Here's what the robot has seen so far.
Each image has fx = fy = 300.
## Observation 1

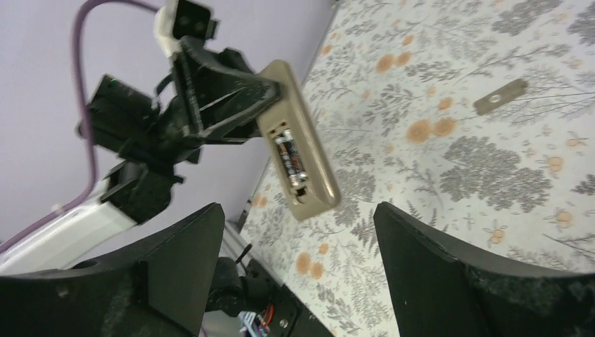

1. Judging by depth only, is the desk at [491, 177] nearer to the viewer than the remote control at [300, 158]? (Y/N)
N
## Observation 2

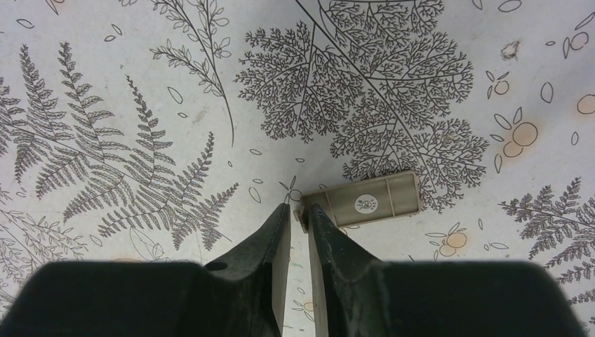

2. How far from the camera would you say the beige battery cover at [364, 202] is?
Close to 15.0 cm.
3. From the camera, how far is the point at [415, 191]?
Close to 14.4 cm.
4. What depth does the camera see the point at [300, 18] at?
Roughly 11.7 cm from the viewpoint.
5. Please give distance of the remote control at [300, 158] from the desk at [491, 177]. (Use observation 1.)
Straight line: 26.4 cm.
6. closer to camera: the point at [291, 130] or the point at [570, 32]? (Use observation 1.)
The point at [291, 130] sits closer.
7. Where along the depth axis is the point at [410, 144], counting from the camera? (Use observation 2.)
13.6 cm from the camera.
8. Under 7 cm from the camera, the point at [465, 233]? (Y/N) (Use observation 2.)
N
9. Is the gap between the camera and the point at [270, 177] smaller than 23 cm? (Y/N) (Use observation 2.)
Y
